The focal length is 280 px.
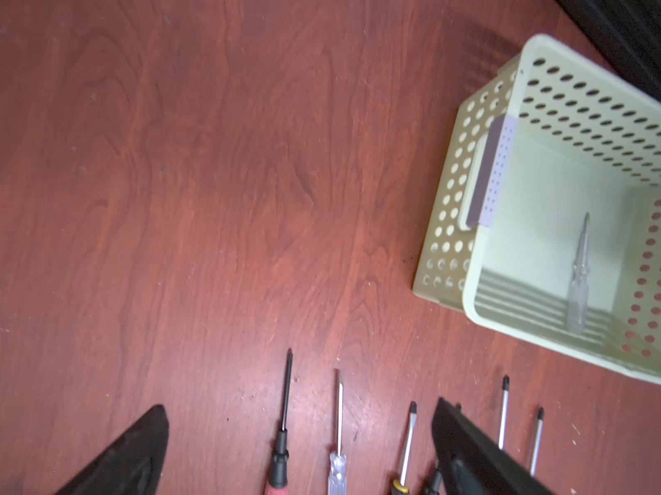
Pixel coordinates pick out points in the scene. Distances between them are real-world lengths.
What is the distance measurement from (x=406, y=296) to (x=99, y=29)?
34.6cm

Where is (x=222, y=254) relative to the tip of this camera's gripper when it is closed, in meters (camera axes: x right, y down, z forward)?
(-0.087, -0.046, 0.143)

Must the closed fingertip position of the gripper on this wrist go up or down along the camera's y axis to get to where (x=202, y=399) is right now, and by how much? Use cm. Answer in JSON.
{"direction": "down", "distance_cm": 7.4}

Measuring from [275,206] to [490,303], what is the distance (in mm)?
247

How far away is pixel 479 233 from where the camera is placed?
0.694 feet

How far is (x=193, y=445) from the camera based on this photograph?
230 mm

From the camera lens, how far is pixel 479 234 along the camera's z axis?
0.693 ft

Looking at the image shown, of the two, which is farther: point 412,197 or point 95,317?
point 412,197

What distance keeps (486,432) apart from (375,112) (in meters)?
0.340

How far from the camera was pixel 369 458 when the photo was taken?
27.8 centimetres

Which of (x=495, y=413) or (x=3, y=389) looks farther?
(x=495, y=413)

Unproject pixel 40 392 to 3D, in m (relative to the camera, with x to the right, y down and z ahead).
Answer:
(-0.231, 0.108, 0.197)

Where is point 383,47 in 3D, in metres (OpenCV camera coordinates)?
(0.051, -0.185, 0.282)

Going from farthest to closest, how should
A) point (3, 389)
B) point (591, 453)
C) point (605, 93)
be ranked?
point (591, 453), point (605, 93), point (3, 389)

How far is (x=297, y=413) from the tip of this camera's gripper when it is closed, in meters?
0.190

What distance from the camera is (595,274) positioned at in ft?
1.167

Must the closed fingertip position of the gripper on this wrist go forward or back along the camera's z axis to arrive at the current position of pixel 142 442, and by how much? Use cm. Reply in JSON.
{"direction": "back", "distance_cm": 2.2}

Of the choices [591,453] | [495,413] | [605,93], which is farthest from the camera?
[591,453]

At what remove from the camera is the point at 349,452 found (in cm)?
27.3

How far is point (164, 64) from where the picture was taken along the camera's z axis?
223mm

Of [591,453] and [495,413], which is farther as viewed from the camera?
[591,453]

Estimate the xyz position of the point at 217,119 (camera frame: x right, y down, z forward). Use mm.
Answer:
(-100, -105, 236)

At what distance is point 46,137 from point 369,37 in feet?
0.963

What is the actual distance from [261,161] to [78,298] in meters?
0.184

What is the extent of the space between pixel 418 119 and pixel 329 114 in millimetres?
94

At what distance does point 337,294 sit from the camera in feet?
0.880

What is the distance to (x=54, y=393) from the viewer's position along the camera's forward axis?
7.87 inches
